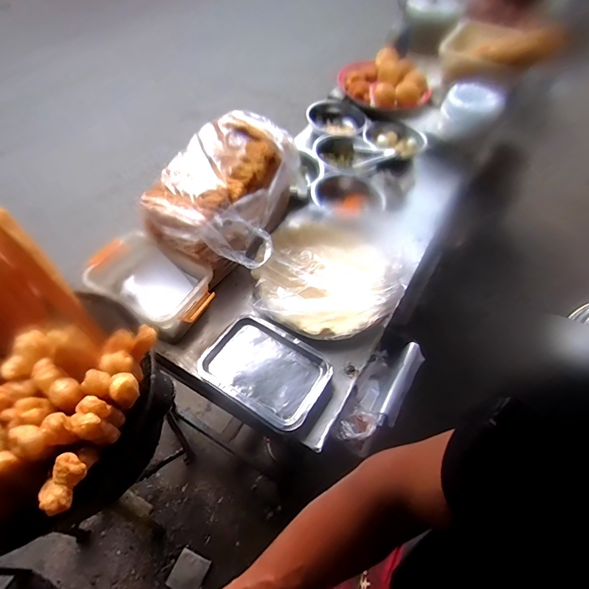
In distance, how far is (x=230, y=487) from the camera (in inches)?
52.07

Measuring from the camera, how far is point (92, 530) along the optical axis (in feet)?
3.810

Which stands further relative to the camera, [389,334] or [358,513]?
[389,334]

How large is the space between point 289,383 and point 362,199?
61.6 centimetres

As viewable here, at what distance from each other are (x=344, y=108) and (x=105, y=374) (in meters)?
1.393

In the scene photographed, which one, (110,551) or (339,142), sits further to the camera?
(339,142)

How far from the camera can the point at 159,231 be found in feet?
2.736

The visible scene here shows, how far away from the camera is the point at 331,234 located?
1088mm

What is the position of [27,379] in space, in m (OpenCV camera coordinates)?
(-0.341, 0.109, 0.483)

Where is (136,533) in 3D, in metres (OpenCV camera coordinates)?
(-0.503, 0.761, 1.201)

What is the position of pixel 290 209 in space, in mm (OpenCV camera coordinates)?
(-10, -240, 1065)

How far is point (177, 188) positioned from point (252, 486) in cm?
103.9

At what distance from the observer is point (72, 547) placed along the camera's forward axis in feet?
3.685

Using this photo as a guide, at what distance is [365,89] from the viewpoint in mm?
1453

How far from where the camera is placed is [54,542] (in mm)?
1100

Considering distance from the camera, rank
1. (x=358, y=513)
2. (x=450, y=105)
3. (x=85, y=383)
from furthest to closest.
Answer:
(x=450, y=105)
(x=85, y=383)
(x=358, y=513)

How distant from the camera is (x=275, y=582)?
378 mm

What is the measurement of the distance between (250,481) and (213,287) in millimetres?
787

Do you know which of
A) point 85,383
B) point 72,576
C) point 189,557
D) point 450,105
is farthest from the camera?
point 450,105

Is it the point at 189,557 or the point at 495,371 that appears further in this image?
the point at 495,371

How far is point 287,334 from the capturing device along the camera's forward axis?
2.843 ft

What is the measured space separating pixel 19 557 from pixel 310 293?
43.06 inches

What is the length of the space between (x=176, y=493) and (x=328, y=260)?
949mm
